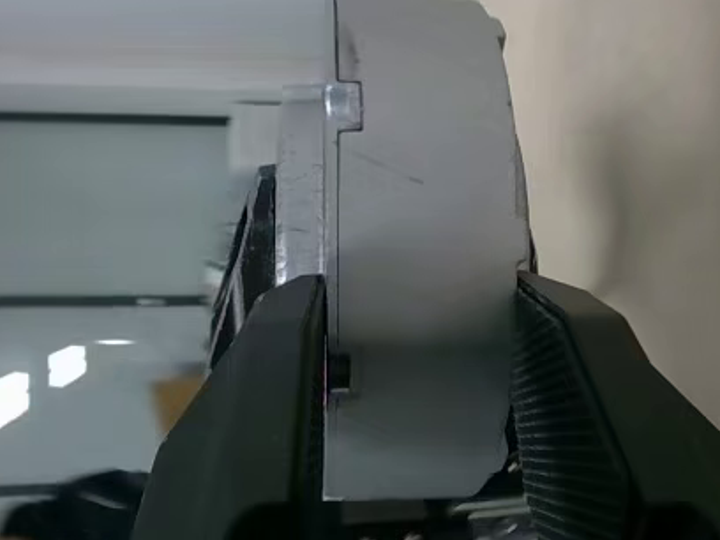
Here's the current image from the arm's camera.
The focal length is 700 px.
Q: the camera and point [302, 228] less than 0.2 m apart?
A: yes
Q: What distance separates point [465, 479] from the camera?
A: 10.4 cm
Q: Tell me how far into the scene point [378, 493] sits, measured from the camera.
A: 10.4 cm
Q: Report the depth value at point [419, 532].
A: 15.5 cm
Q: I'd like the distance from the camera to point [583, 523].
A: 7.2 cm
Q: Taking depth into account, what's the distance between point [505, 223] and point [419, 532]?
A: 8.7 cm
